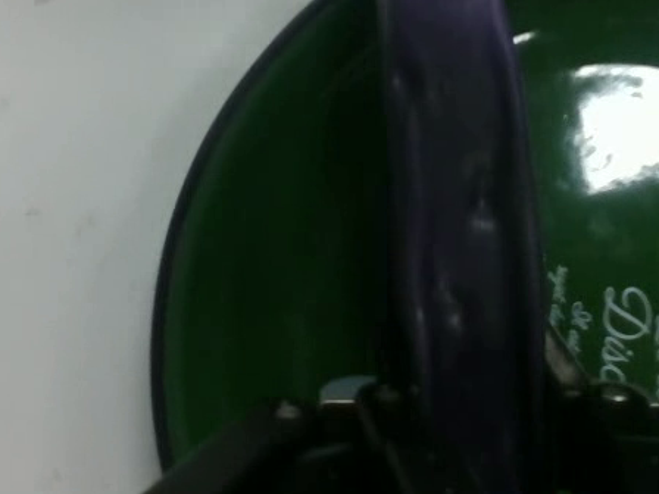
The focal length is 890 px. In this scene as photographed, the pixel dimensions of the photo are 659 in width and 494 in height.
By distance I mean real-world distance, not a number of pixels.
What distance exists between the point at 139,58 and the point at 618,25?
13.8 cm

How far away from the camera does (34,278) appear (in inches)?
10.17

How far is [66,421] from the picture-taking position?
0.820 feet

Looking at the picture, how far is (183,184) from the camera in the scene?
23.9 centimetres

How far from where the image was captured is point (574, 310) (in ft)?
0.772

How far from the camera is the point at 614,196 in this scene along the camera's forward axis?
0.238 m

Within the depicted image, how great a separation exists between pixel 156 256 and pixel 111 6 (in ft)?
0.263

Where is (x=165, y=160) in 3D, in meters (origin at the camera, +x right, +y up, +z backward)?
(-0.048, 0.025, -0.260)

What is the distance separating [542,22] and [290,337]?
0.109 metres

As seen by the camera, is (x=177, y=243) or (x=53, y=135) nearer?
(x=177, y=243)

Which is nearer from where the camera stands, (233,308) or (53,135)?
(233,308)

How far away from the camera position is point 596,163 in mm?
240

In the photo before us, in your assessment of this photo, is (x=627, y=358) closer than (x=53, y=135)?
Yes

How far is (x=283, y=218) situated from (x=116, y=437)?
76mm

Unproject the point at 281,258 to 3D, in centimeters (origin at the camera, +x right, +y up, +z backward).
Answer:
(-1.3, -0.3, -23.8)

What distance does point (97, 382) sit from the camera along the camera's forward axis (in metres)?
0.251

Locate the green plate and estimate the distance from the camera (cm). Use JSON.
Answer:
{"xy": [272, 297], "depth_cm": 23.8}

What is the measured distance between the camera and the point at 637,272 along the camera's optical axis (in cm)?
23.5
